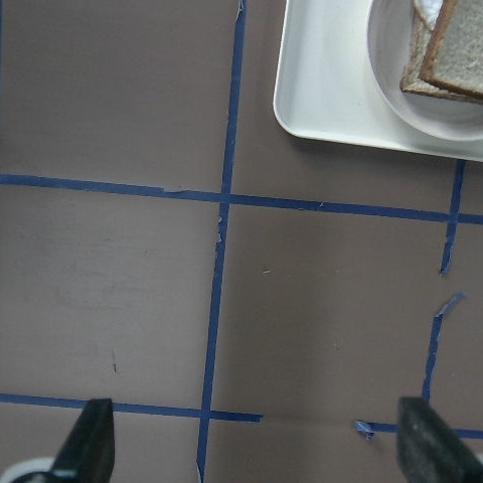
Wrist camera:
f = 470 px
Q1. Left or right of the gripper: the bread seen at (479, 55)? Tell me briefly.
A1. Right, I think.

Q2. gripper pushed 160 millimeters where it points... still short of the bread seen at (479, 55)?
A2. Yes

